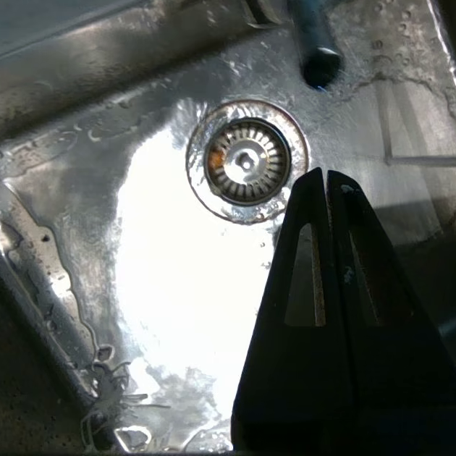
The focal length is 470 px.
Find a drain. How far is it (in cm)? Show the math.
Pixel: (247, 147)
Opposite edges: (215, 212), (275, 106)
Size in pixels = √((275 − 215)² + (212 − 106)²) = 122 px
Actual size ≈ 11.4 cm
Depth = focal length × actual size / size in pixels = 470 × 11.4 / 122 = 43.9 cm
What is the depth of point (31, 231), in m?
0.408
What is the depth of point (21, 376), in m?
0.380
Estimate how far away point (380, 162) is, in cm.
47.7
